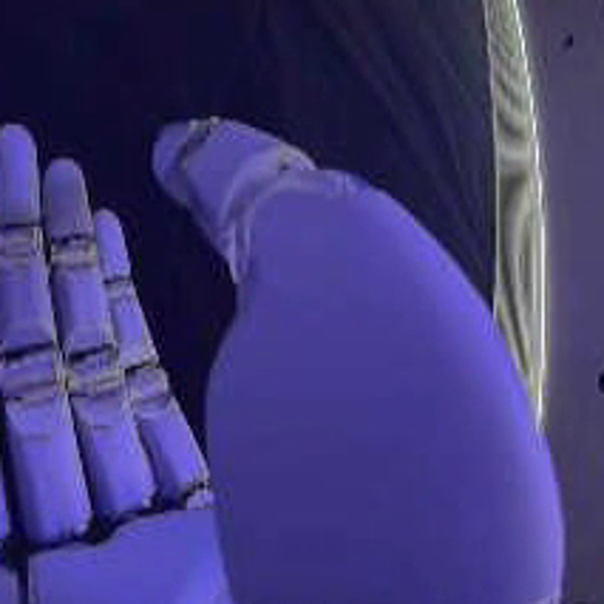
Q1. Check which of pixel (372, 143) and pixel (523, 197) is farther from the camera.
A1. Pixel (523, 197).

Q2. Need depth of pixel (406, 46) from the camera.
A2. 120cm.

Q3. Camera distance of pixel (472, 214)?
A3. 160cm.

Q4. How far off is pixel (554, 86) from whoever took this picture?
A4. 175cm.

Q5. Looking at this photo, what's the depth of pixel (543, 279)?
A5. 167cm.

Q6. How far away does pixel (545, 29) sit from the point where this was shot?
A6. 180cm.

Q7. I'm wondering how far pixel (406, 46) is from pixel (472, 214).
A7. 67cm.

